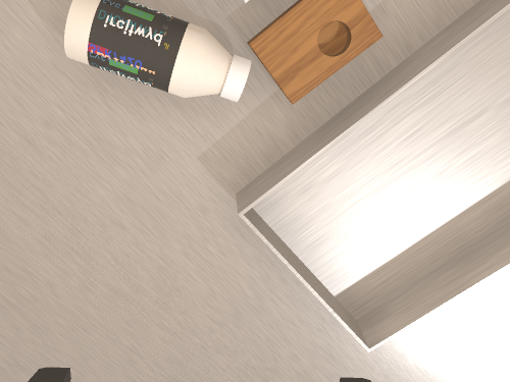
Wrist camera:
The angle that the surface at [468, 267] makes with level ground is 90 deg.
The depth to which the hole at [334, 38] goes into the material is 0.9 cm.
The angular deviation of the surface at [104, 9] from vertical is 52 deg.
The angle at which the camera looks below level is 67 deg.
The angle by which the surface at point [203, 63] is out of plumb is 62 deg.
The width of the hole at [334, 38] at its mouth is 2.3 cm.
